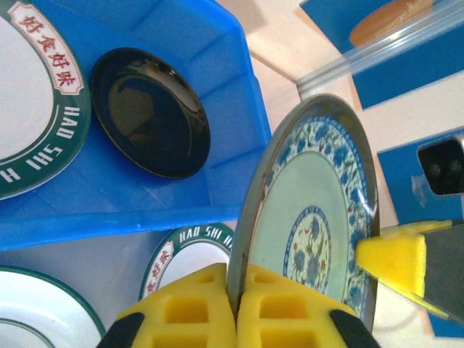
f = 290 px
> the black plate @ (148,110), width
~148 mm
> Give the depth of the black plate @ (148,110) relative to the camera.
~309 mm
